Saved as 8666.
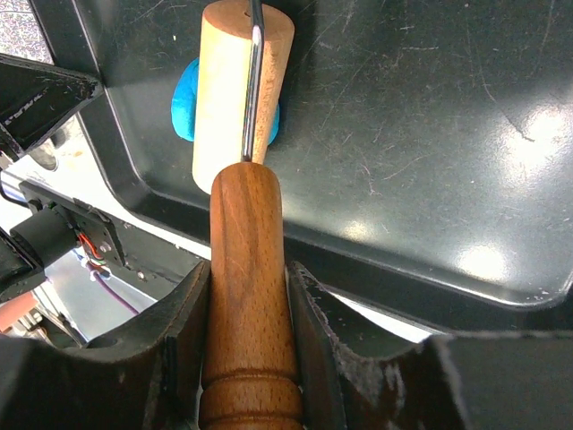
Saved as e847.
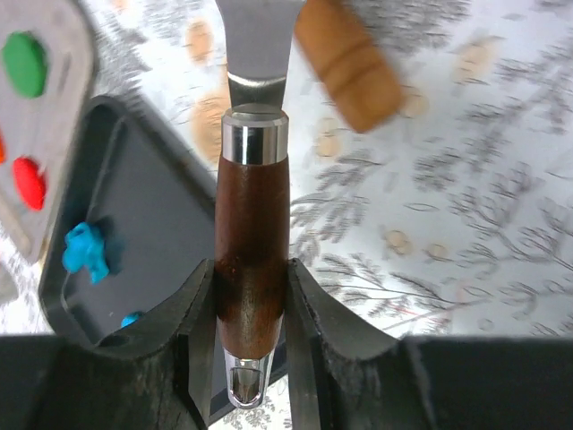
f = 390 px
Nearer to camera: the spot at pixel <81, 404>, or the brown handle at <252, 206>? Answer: spot at pixel <81, 404>
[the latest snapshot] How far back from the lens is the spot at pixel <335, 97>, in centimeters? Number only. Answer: 17.0
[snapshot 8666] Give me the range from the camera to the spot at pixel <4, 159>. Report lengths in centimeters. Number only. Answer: 23.3
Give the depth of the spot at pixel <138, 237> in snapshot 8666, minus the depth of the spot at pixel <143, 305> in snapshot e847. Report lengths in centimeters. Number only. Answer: 5.4
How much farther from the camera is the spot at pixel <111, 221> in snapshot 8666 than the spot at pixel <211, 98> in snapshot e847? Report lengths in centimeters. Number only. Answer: 18.4
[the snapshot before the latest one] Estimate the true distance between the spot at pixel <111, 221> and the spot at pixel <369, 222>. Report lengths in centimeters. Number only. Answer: 31.5
